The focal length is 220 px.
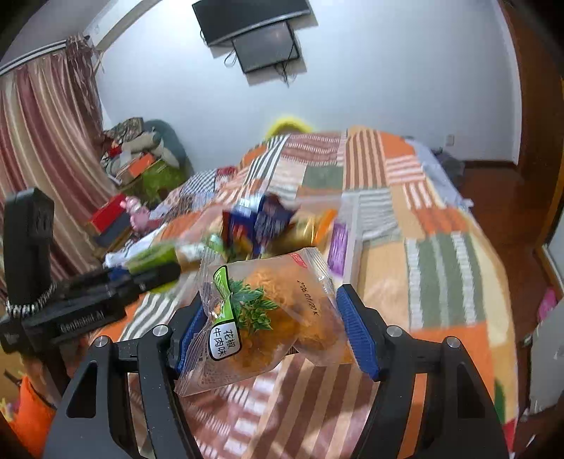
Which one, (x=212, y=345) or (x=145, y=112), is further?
(x=145, y=112)

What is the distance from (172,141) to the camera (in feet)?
4.96

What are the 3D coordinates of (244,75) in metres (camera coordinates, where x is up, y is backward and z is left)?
(1.090, -1.191, 0.211)

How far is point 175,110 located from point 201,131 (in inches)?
12.10

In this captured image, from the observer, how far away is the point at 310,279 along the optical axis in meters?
0.11

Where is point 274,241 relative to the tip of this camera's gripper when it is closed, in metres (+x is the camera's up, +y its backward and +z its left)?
(0.029, -0.115, 0.003)

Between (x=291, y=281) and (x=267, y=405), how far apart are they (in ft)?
0.47

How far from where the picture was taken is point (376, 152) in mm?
547

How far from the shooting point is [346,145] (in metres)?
0.61

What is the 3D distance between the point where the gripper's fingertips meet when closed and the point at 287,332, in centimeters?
3.6

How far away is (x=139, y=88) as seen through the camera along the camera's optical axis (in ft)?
4.22

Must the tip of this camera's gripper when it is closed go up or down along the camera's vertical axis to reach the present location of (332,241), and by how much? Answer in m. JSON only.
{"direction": "up", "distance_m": 0.029}

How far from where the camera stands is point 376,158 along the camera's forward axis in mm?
537

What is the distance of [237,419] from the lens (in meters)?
0.15

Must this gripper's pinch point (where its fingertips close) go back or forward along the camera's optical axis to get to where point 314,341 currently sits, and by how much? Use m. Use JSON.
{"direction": "back", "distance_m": 0.030}

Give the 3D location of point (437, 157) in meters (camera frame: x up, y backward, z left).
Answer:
(0.513, -1.084, -1.077)

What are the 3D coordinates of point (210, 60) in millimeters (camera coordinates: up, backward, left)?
(1231, -1132, 459)

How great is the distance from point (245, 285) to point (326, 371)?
14.3 centimetres

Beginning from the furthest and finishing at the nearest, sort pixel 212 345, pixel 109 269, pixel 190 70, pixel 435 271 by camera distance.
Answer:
pixel 190 70 > pixel 435 271 > pixel 109 269 > pixel 212 345

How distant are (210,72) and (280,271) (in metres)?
1.67

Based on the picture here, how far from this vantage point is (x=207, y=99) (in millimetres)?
1341

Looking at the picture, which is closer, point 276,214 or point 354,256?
point 354,256

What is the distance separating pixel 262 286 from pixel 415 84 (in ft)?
5.40

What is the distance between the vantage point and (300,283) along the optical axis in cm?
10.9

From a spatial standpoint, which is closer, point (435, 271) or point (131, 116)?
point (435, 271)

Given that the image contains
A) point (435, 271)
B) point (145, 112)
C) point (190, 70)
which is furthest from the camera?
point (145, 112)

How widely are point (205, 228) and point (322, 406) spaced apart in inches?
11.93
